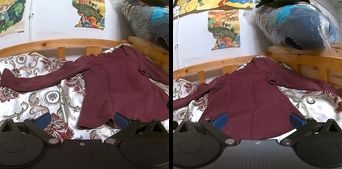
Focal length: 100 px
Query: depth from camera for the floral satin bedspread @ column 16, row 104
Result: 27.5 centimetres
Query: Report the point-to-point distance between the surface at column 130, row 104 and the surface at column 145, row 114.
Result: 6.8 centimetres
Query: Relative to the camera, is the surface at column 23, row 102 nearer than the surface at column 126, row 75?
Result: Yes
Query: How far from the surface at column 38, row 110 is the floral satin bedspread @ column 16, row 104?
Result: 9.1 centimetres
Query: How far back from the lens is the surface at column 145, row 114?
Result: 27.2 centimetres
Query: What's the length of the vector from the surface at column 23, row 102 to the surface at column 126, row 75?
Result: 46.5 centimetres
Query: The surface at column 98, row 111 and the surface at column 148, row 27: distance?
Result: 57.7 centimetres
